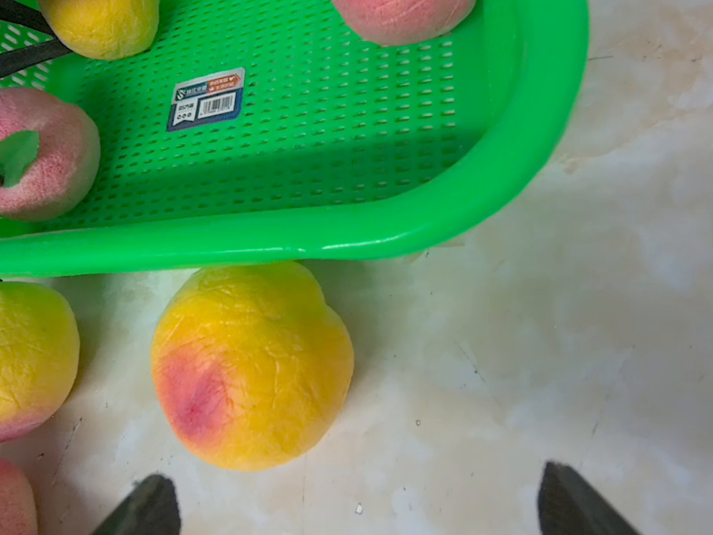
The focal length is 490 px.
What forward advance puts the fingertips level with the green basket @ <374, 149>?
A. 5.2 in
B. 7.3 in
B

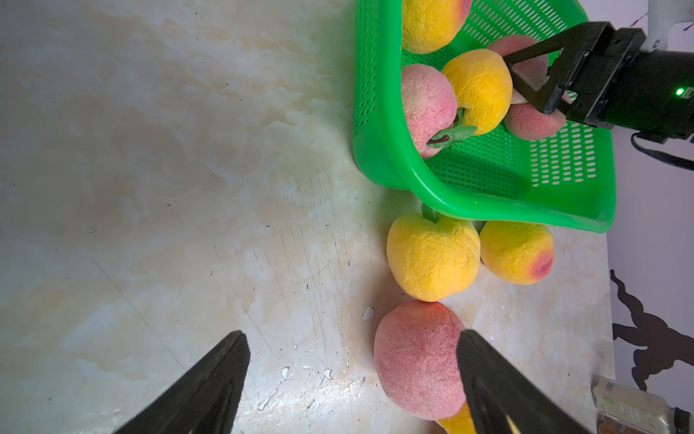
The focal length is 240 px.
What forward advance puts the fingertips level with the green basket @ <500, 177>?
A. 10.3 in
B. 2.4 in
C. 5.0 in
A

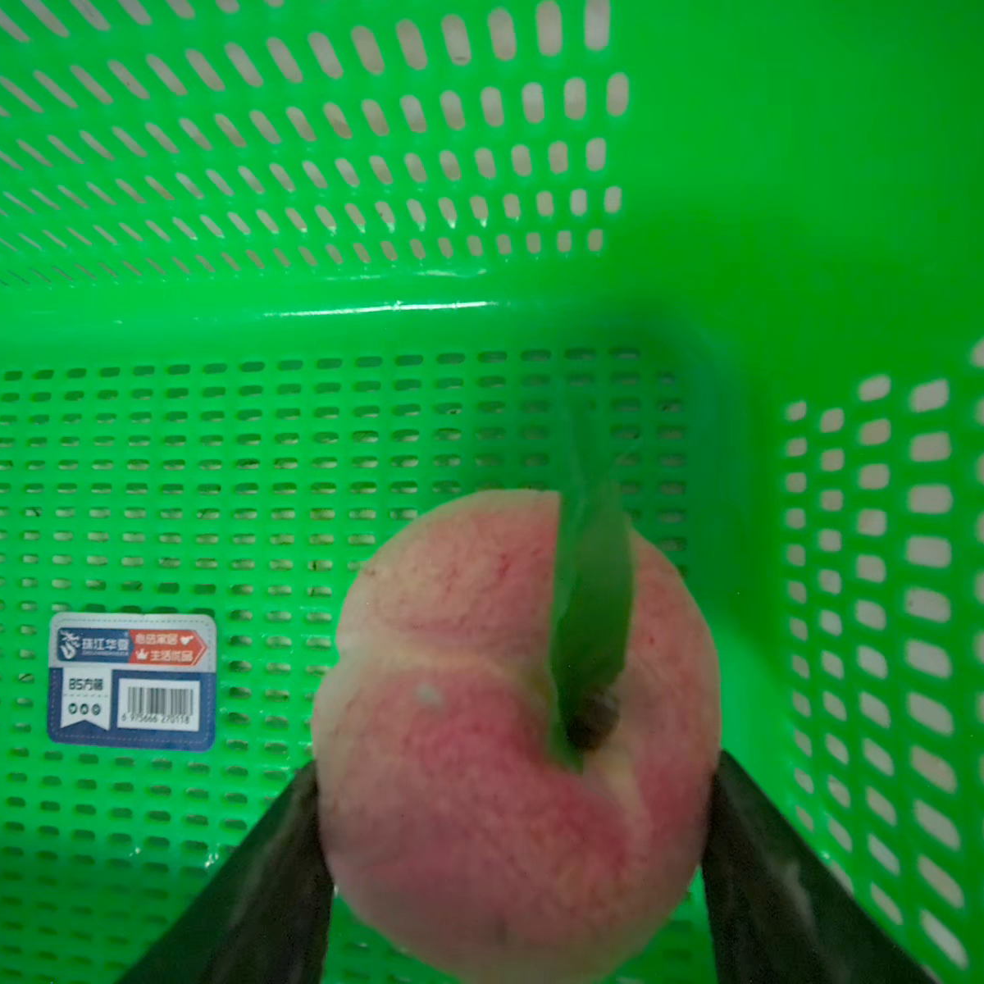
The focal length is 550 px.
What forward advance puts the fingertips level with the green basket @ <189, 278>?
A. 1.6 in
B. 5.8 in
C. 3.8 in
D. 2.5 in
C

